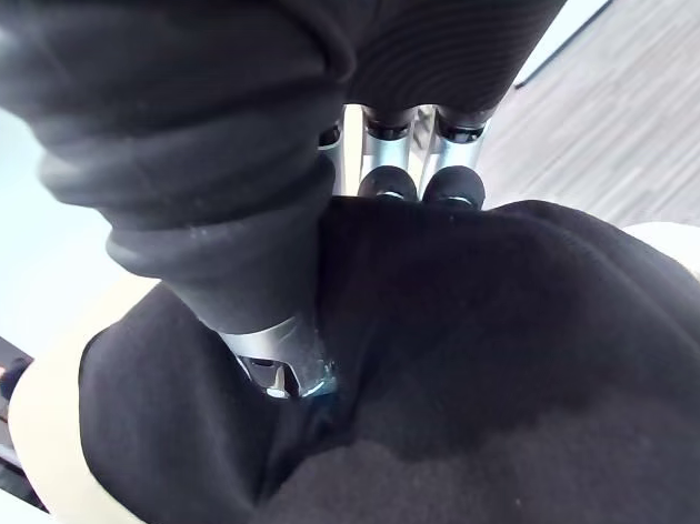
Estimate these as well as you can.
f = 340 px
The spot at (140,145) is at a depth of 4.6cm.
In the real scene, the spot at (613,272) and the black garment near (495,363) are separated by 4.1cm, point to point.
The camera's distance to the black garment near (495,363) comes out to 7.8cm.
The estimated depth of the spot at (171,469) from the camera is 8.6cm.
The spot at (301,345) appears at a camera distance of 7.6cm.
